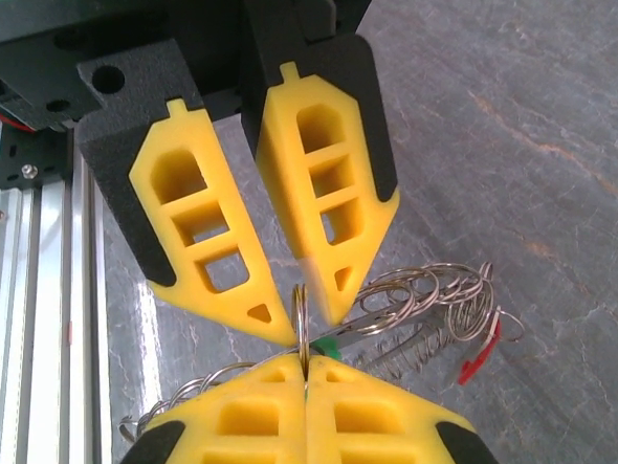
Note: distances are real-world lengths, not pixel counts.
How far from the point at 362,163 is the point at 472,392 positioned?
0.833 feet

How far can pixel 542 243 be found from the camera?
34.4 centimetres

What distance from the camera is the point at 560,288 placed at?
12.80 inches

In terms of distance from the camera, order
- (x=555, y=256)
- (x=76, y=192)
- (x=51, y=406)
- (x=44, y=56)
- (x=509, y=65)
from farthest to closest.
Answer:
(x=509, y=65) > (x=76, y=192) > (x=555, y=256) > (x=51, y=406) > (x=44, y=56)

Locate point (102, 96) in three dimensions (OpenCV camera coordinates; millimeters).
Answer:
(-43, -28, 84)

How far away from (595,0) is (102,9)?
614mm

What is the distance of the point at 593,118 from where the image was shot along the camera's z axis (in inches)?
15.89

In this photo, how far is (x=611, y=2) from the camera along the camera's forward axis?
19.14 inches

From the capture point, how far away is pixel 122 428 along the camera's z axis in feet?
0.942

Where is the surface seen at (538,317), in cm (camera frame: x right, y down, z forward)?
(17.8, 6.6, 31.5)

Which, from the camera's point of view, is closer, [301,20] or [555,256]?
[301,20]

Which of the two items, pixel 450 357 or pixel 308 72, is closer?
pixel 308 72

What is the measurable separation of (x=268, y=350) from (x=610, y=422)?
0.242 m

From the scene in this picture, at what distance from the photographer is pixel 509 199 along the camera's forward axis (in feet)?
1.199

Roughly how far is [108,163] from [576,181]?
0.406 metres

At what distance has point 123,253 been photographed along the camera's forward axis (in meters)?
0.358

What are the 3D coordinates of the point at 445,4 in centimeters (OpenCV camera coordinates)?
(17.0, -28.2, 49.8)

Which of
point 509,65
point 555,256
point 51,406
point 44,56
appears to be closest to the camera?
point 44,56

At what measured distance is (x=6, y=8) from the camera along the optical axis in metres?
0.077

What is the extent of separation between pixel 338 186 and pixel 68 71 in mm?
69

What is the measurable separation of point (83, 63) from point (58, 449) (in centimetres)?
30.7

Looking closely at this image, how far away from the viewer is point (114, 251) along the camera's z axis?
1.179ft

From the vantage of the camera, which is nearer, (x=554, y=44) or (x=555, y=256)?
(x=555, y=256)
